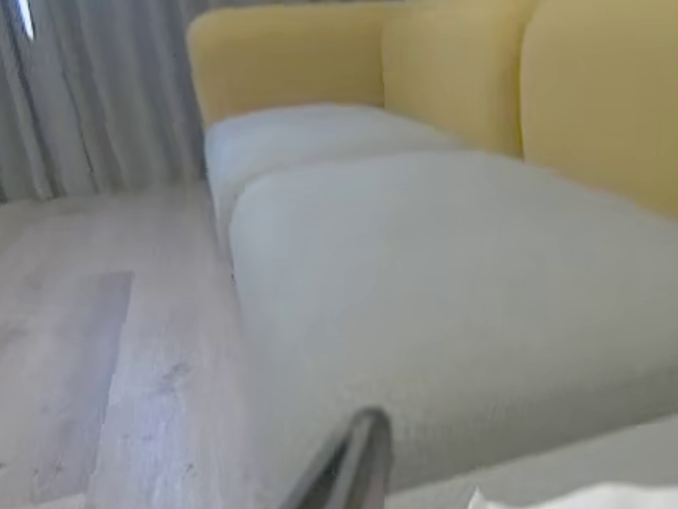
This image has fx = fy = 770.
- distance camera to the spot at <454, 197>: 1115 millimeters.
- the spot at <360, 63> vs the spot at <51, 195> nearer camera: The spot at <360, 63>.
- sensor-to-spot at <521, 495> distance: 377 millimeters.
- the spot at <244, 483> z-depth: 1141 millimeters.
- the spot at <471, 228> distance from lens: 923 millimeters.
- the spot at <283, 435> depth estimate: 654 millimeters.
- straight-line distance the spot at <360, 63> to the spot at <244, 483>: 1896 millimeters.
